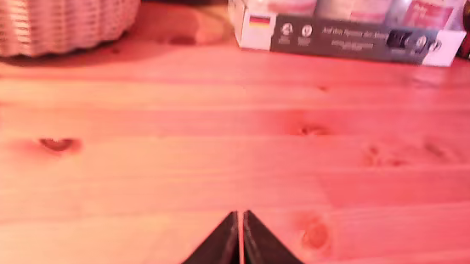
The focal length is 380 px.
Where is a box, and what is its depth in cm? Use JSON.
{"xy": [260, 30], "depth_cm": 49.5}
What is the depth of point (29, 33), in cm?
38.9
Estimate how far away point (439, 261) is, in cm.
28.6
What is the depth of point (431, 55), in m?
0.535
